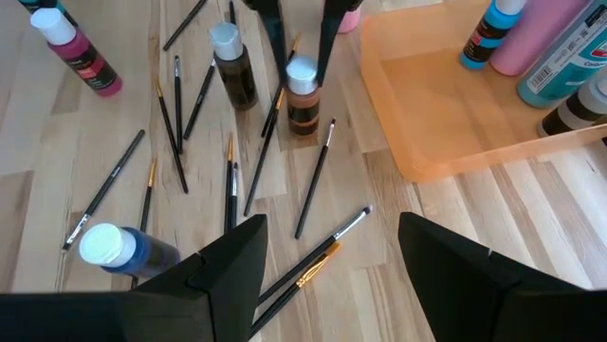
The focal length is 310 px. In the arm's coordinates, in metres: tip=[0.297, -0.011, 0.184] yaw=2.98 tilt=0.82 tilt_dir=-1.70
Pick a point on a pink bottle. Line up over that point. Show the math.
Pink bottle: at (70, 44)
Going straight down, the gripper lands at: (329, 284)
Gap right in the picture ~ -0.253 m
Gap up in the picture ~ 0.214 m
Picture right, in the arm's axes = (cos(yaw), sin(yaw)) = (cos(2.98), sin(2.98)) = (-0.987, 0.161)
Picture up, in the arm's axes = (-sin(yaw), cos(yaw)) = (-0.161, -0.987)
Move = gap right * picture right + gap up * picture up = -0.253 * (-0.987, 0.161) + 0.214 * (-0.161, -0.987) = (0.215, -0.252) m
New position = tip + move = (0.297, -0.011) + (0.215, -0.252) = (0.512, -0.263) m
Distance to move = sqrt(0.215**2 + (-0.252)**2) = 0.331 m
Lined up to begin with (within 0.02 m)? 0.331 >= 0.02, so no
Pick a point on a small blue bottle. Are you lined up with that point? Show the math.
Small blue bottle: at (503, 15)
Going straight down, the gripper lands at: (329, 284)
Gap right in the picture ~ 0.187 m
Gap up in the picture ~ 0.254 m
Picture right, in the arm's axes = (cos(yaw), sin(yaw)) = (cos(2.98), sin(2.98)) = (-0.987, 0.161)
Picture up, in the arm's axes = (-sin(yaw), cos(yaw)) = (-0.161, -0.987)
Move = gap right * picture right + gap up * picture up = 0.187 * (-0.987, 0.161) + 0.254 * (-0.161, -0.987) = (-0.225, -0.221) m
New position = tip + move = (0.297, -0.011) + (-0.225, -0.221) = (0.072, -0.232) m
Distance to move = sqrt((-0.225)**2 + (-0.221)**2) = 0.315 m
Lined up (within 0.02 m)? 0.315 >= 0.02, so no
